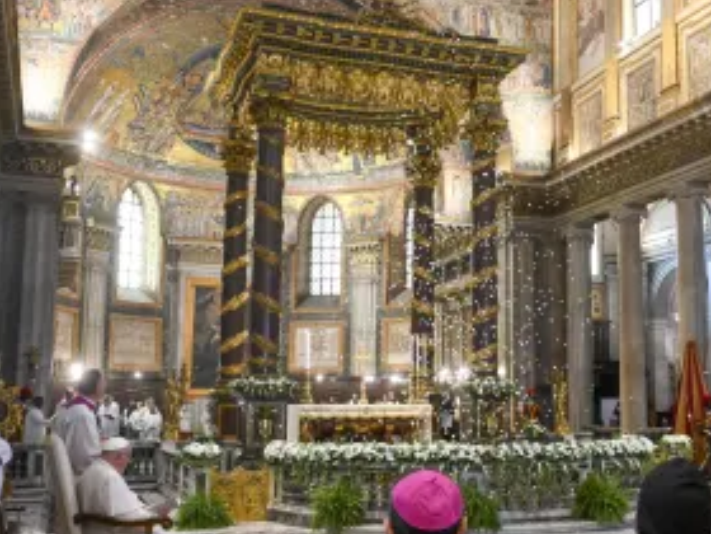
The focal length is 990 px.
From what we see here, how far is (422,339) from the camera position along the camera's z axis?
57.5 ft

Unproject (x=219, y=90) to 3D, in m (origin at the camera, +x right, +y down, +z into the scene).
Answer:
(-2.24, -2.99, 17.31)

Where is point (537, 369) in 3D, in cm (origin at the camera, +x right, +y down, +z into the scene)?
(420, 238, 2260)

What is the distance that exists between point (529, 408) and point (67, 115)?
11.8 m

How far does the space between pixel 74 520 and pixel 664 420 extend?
72.0ft

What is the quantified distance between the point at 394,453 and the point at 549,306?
38.2ft

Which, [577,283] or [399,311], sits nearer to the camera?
[577,283]

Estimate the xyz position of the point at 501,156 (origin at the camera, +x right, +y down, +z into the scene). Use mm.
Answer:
(3455, -2616, 23169)

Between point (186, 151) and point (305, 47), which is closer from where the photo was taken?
point (305, 47)

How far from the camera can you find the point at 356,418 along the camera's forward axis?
1567cm

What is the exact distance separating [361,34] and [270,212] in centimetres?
318

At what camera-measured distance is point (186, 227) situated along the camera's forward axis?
92.0ft

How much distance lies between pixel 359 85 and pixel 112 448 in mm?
10497

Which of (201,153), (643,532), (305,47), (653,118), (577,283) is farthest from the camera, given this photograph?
(201,153)

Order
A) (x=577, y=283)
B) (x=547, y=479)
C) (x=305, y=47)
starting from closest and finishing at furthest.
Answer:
(x=547, y=479), (x=305, y=47), (x=577, y=283)

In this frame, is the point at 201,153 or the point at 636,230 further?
the point at 201,153

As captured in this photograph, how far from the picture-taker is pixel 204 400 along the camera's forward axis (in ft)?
89.8

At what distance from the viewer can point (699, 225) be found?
18180 mm

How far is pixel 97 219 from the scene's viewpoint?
2623cm

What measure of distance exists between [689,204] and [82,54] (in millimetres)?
12501

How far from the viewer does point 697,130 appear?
57.2ft

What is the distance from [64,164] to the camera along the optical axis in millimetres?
20903

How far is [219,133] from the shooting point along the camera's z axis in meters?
27.5
